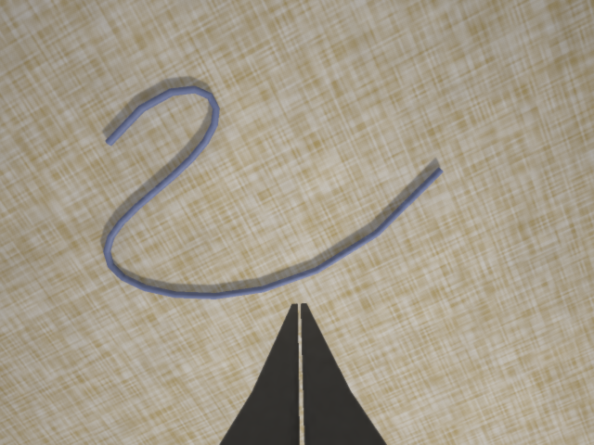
Prompt: Depth to the point at (376, 380), please. Use m. Just the number.
Response: 0.262

Prompt: Depth to the point at (238, 318), please. Use m. Just the number.
Response: 0.250

Prompt: Depth to the point at (208, 222), please. Use m. Just the number.
Response: 0.233

Prompt: Depth to the point at (299, 57), please. Use m. Just the number.
Response: 0.210

Prompt: Depth to the point at (506, 185), please. Use m. Just the number.
Response: 0.229

Prompt: Depth to the point at (118, 167), please. Use m. Just the number.
Response: 0.225

Prompt: What's the as-the-crow-flies distance from the point at (299, 57) to the point at (506, 185) in m? Just the number.
Response: 0.156

Prompt: Depth to the point at (452, 180), please. Use m. Just the number.
Response: 0.228

